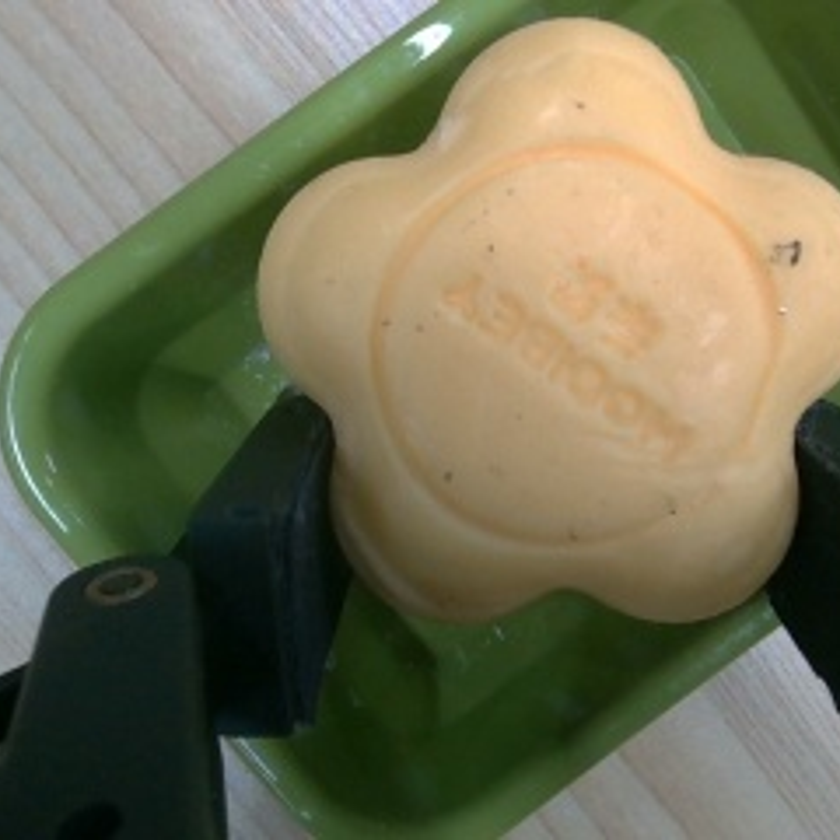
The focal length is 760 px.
Would tapping the flower-shaped soap from the left move it closer to the middle of the image?
(a) yes
(b) no
(b)
Which side edge of the image, right or left, would the flower-shaped soap reach if pushed sideways along the longest route out?
(a) right
(b) left
(b)
